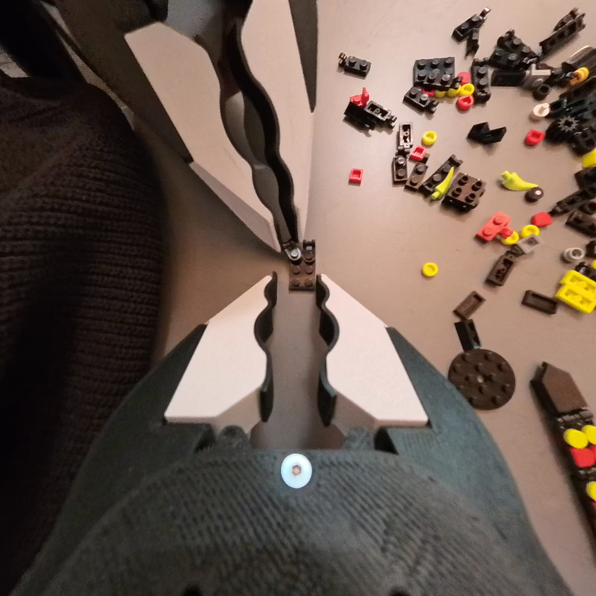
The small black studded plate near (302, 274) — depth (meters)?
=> 0.157 meters
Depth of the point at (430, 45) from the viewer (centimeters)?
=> 16.8 centimeters
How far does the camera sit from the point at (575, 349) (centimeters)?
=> 13.3 centimeters
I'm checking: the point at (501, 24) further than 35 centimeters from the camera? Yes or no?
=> no
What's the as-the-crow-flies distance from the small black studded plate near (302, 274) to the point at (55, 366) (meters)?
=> 0.134 meters
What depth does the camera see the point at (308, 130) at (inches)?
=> 4.8 inches
